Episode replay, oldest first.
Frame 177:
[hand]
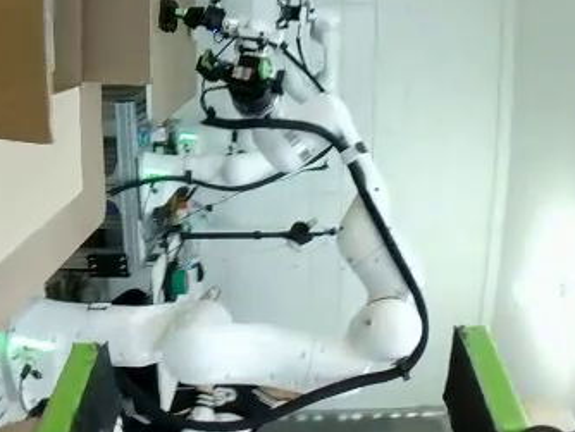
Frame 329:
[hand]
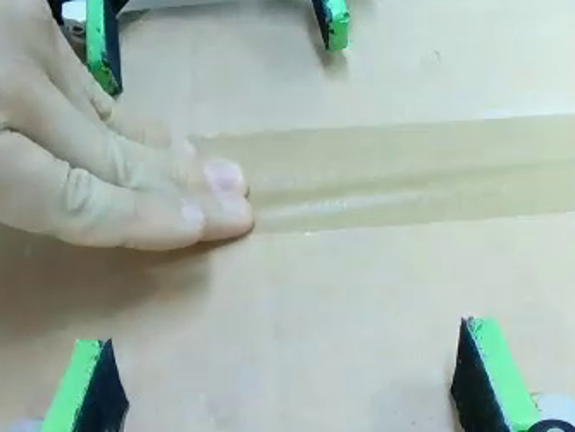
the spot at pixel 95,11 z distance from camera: 0.7 feet
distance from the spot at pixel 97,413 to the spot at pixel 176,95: 0.5 feet
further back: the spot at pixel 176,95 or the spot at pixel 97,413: The spot at pixel 176,95
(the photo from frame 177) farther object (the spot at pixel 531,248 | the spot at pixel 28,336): The spot at pixel 531,248
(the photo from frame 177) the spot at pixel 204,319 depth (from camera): 3.4 feet
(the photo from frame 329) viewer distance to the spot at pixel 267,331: 0.5 feet
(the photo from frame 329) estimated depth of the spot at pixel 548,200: 0.6 feet
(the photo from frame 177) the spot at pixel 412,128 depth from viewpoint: 11.1 feet
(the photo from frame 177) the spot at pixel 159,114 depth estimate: 6.7 feet
